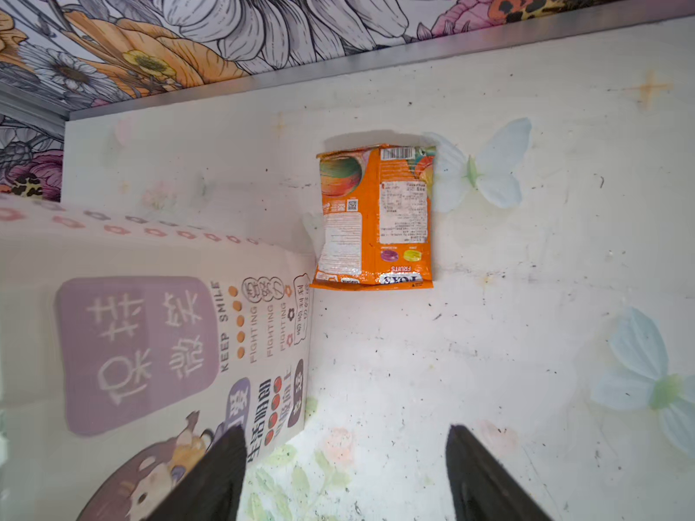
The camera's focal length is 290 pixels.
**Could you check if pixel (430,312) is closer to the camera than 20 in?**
Yep

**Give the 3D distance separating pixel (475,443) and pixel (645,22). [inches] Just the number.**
14.8

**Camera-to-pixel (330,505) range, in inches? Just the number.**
13.4

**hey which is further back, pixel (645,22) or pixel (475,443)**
pixel (645,22)

